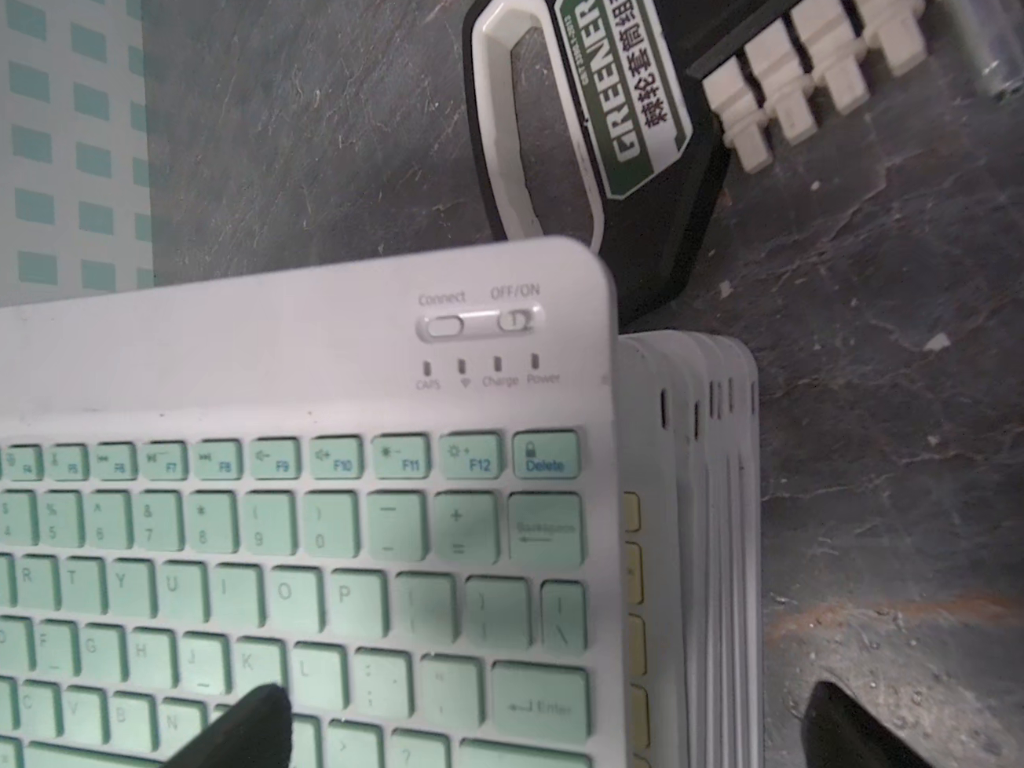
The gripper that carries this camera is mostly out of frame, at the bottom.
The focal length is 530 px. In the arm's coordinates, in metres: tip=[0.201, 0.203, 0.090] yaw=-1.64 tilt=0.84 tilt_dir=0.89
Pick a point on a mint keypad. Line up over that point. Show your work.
Mint keypad: pixel (213, 581)
Where the gripper would land: (570, 716)
Gap right in the picture ≈ -0.081 m
Gap up in the picture ≈ 0.014 m
Picture right, in the arm's axes = (cos(yaw), sin(yaw)) = (cos(-1.64), sin(-1.64)) = (-0.069, -0.998)
Picture up, in the arm's axes = (-sin(yaw), cos(yaw)) = (0.998, -0.069)
Move = gap right · picture right + gap up · picture up = -0.081 · (-0.069, -0.998) + 0.014 · (0.998, -0.069) = (0.020, 0.080) m
Target = tip + move = (0.201, 0.203) + (0.020, 0.080) = (0.221, 0.283) m
Length of the move = √(0.020² + 0.080²) = 0.082 m
Already lined up (within 0.02 m)? 0.082 ≥ 0.02, so no
